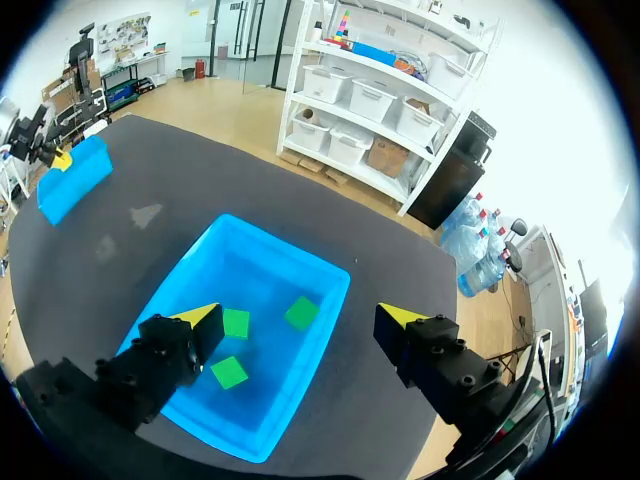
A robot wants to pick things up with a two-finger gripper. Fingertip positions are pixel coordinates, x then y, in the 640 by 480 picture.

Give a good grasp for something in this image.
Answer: [[213, 380], [251, 361]]

